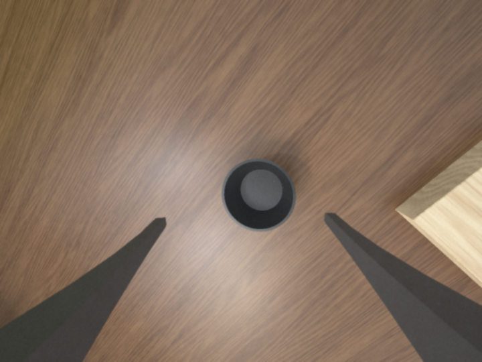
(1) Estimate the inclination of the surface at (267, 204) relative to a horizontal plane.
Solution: 0°
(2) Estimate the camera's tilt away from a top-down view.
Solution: 16°
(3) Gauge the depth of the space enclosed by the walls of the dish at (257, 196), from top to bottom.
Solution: 2.2cm
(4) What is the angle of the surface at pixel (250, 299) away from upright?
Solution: 90°
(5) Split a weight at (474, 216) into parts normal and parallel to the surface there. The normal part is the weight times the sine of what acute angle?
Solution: 90°
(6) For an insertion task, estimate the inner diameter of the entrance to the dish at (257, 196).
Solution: 5.3cm
